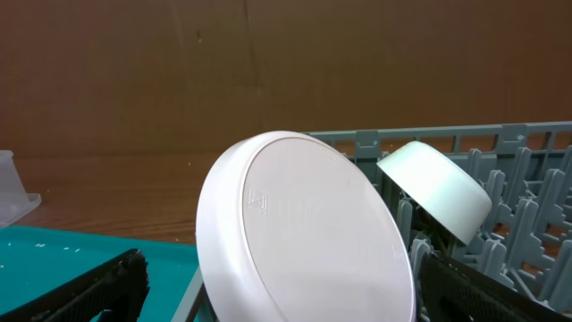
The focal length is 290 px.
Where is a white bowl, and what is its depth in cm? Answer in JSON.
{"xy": [443, 189], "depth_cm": 25.6}
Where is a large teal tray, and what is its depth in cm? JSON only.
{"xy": [42, 260], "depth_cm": 37.8}
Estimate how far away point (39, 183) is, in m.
0.604
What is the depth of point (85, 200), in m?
0.518
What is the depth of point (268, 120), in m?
0.624
